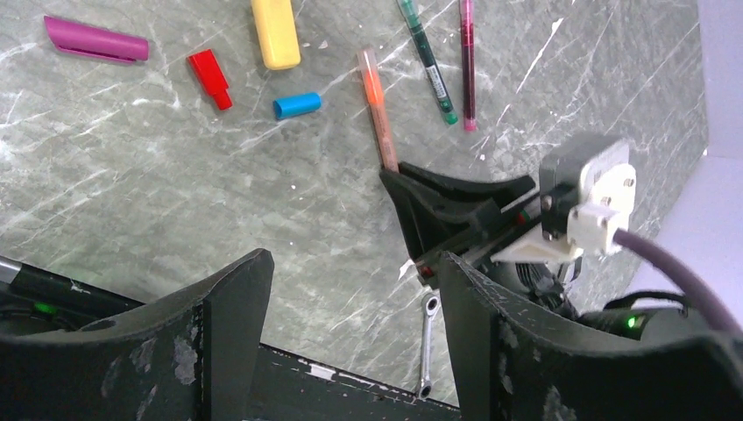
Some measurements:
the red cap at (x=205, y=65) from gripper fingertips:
15.0 cm.
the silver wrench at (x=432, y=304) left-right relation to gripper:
Right.
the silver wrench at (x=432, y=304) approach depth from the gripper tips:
10.0 cm.
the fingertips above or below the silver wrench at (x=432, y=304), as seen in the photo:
Above.
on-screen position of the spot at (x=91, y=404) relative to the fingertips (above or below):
Below.
